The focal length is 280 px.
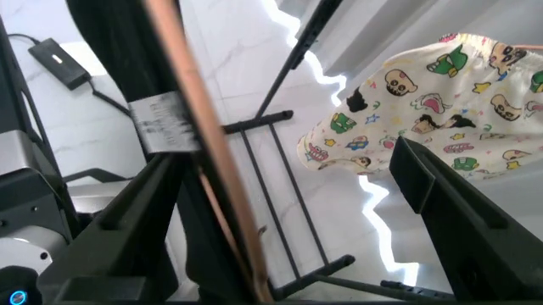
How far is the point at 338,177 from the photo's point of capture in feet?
4.10

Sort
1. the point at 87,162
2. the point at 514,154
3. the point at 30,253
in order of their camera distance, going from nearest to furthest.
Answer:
the point at 30,253 < the point at 514,154 < the point at 87,162

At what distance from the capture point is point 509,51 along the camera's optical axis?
31.0cm

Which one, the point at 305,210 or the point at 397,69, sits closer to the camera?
the point at 397,69

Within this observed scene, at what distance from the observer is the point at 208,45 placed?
1.28 meters

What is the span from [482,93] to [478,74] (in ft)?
0.15

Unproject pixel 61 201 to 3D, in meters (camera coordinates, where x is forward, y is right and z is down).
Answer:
(0.335, -0.258, 0.059)

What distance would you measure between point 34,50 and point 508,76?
141.5 cm

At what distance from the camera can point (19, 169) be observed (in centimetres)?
30.8

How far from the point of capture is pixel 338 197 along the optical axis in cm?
122.6

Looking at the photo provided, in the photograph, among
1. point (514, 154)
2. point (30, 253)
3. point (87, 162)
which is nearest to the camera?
point (30, 253)

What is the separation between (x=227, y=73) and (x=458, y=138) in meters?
1.01

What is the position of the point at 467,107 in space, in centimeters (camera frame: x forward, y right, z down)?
(39.4, 29.3, -6.8)

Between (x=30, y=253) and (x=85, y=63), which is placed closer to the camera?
(x=30, y=253)

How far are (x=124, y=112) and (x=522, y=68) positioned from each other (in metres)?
1.16

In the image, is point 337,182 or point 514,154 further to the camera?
point 337,182

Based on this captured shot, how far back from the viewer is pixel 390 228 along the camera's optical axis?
1.22 meters

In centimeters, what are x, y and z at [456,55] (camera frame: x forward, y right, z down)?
(32.1, 22.5, -11.8)

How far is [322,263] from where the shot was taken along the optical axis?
114.7cm

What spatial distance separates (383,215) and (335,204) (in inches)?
8.95

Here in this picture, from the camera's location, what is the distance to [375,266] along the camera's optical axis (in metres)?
1.17

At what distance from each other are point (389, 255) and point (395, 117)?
0.96 metres

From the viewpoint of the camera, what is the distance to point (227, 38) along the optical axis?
51.48 inches
